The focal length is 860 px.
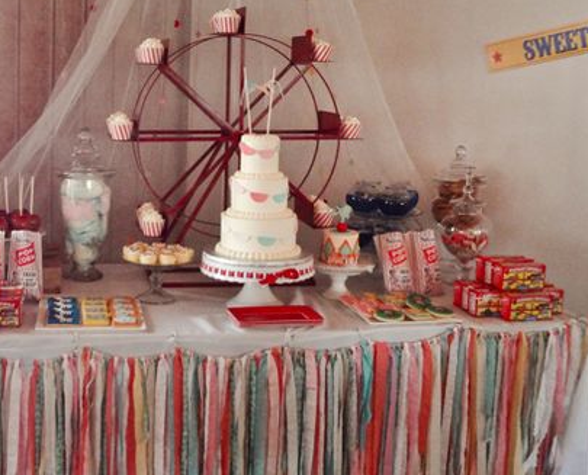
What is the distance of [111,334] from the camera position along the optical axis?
196cm

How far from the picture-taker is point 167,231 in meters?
2.29

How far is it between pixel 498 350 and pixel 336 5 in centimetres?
104

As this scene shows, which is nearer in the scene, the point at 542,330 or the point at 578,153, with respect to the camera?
the point at 542,330

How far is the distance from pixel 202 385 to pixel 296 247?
405mm

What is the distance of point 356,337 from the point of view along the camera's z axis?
2.11 meters

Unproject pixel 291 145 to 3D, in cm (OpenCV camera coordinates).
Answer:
(-1, -30, 281)

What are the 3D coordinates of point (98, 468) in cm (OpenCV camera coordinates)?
(-45, 52, 198)

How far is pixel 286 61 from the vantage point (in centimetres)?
261

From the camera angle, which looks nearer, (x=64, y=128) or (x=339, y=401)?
(x=339, y=401)

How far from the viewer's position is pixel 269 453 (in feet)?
6.78

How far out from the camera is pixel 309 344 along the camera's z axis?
209 centimetres

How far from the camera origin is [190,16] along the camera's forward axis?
2545 millimetres

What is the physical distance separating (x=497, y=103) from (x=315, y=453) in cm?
126

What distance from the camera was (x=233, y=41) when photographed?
2.63m

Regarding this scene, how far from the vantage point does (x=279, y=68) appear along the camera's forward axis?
262cm

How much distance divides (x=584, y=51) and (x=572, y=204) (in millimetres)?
458

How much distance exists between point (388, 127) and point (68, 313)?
3.44 feet

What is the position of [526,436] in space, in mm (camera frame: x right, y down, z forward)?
(578, 494, 2231)

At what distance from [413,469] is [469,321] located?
0.39 metres

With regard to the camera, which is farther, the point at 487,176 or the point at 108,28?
the point at 487,176
